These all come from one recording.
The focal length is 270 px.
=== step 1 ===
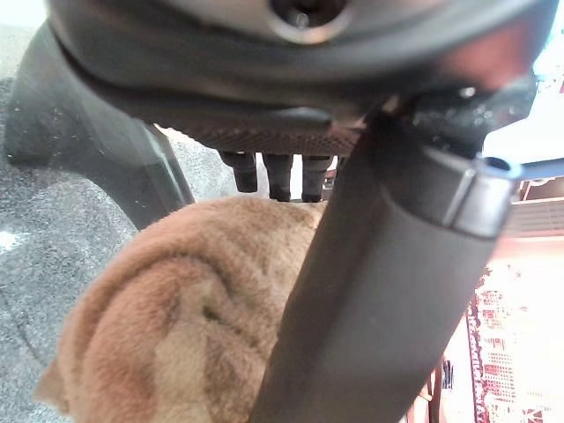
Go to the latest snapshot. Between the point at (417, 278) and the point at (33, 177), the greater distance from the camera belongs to the point at (33, 177).
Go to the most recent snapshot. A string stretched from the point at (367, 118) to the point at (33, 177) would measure 62.9 cm.
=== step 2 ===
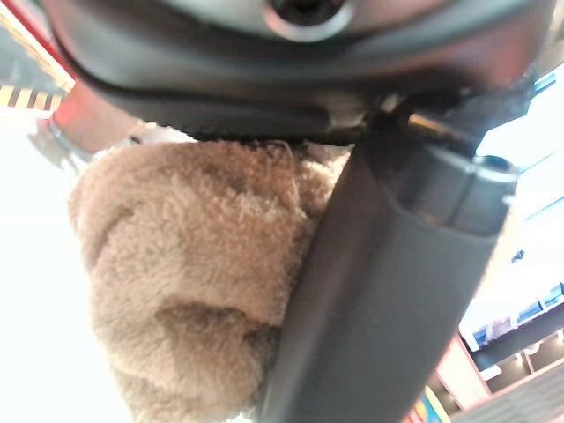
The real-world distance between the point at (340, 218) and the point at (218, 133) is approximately 3.8 cm.
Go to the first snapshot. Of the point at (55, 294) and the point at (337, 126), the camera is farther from the point at (55, 294).
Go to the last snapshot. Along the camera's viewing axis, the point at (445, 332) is 6.2 cm out.
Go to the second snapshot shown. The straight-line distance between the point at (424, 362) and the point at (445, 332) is 0.9 cm.
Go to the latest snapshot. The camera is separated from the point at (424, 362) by 6.4 cm.
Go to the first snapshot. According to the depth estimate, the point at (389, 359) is 7.0 cm from the camera.
